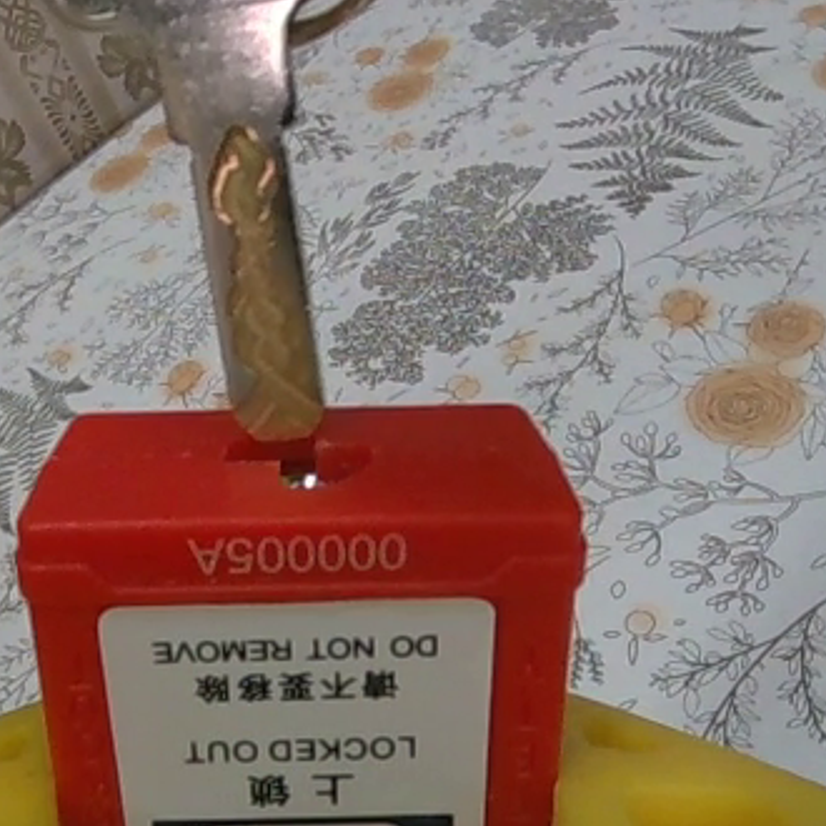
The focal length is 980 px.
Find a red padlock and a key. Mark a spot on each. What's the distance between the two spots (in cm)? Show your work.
Red padlock: at (304, 652), depth ≈ 6.7 cm
Key: at (214, 8), depth ≈ 6.6 cm
Offset in the image plane ≈ 4.5 cm
Depth offset = 6.7 − 6.6 = 0.1 cm
Straight-line distance = √(offset in the image plane² + depth offset²) = √(4.5² + 0.1²) = 4.5 cm
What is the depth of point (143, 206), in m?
0.58
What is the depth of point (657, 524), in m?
0.33
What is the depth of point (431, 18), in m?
0.63
